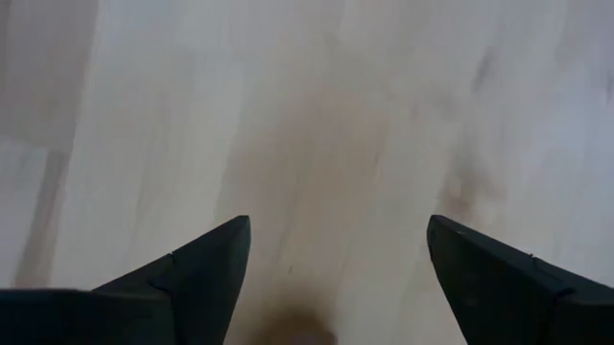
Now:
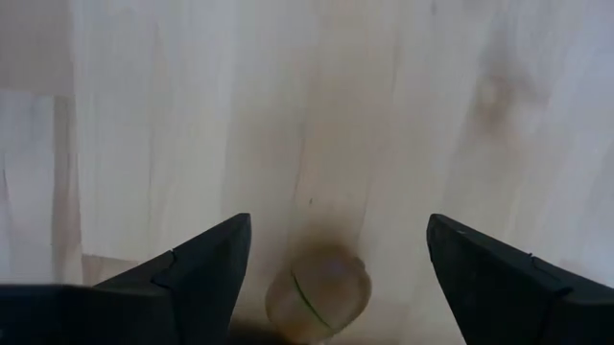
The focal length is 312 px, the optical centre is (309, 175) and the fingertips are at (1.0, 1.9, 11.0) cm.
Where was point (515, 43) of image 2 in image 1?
[479, 149]
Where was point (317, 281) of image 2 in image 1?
out of view
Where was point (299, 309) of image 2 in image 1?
out of view
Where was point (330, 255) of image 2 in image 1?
[304, 326]
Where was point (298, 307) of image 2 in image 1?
out of view
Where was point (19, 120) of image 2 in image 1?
[8, 168]
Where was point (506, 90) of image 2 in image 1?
[469, 187]
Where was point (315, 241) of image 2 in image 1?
[290, 310]
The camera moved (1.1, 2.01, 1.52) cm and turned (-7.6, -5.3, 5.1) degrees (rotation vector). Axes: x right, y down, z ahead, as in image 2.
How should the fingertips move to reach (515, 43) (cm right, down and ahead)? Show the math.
Same point in image 1: (479, 149)
Lens distortion: small
Without the rotation = (479, 149) rotated by (7.6, 5.3, -5.1) degrees = (518, 86)
Shift in y = 86 − 43 = 43 px
Pixels from centre = 86 − 175 = -89 px
Depth = (focal length × move down − pixels from centre × move ahead) / shift = (312 × 2.01 − (-89) × 1.52) / 43 = (627.12 − (-135.28)) / 43 = 762.4 / 43 = 17.7 cm
Right of the camera ≈ 11.9 cm
Down from the camera ≈ -7.6 cm
From the fingertips = (right, down, depth) − fingertips = (11.9, -7.6, 17.7) − (1.0, 1.9, 11.0) = (10.9, -9.5, 6.7) cm
Would the fingertips close on that exact spot? no
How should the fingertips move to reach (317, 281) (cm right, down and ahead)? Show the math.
Same point in image 1: out of view, so can't triangulate
Estimated depth ≈ 18.2 cm
Right of the camera = (x − centre x) × depth / focal length = (317 − 309) × 18.2 / 312 = 0.5 cm
Down from the camera = (y − centre y) × depth / focal length = (281 − 175) × 18.2 / 312 = 6.2 cm
From the fingertips = (right, down, depth) − fingertips = (0.5, 6.2, 18.2) − (1.0, 1.9, 11.0) = (-0.5, 4.3, 7.2) cm
Would the fingertips close on that exact spot? no
